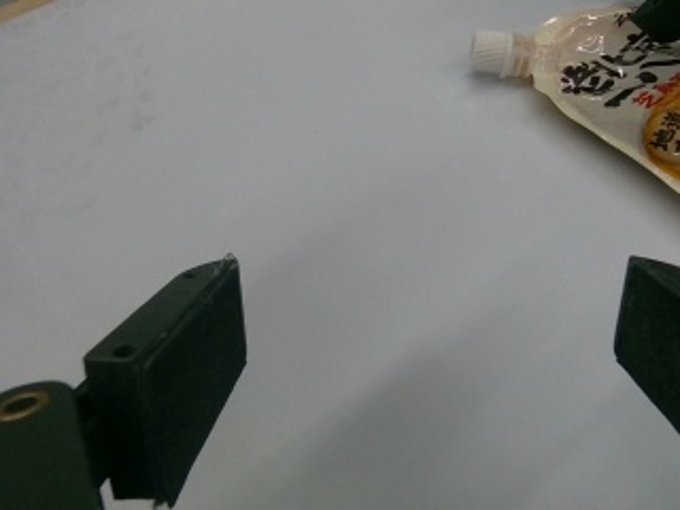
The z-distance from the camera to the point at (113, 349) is 7 centimeters.
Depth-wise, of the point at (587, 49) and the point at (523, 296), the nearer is the point at (523, 296).
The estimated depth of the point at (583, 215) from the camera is 16 centimeters.
